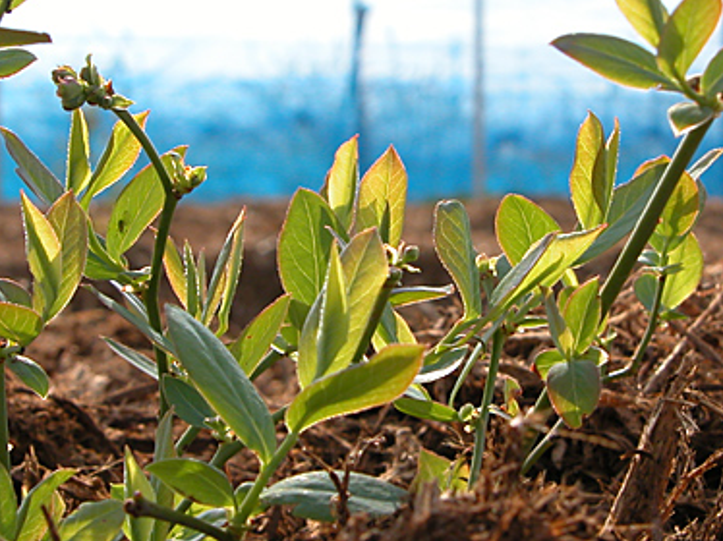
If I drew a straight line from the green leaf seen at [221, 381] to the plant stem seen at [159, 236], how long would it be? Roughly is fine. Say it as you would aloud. fifty-two millimetres
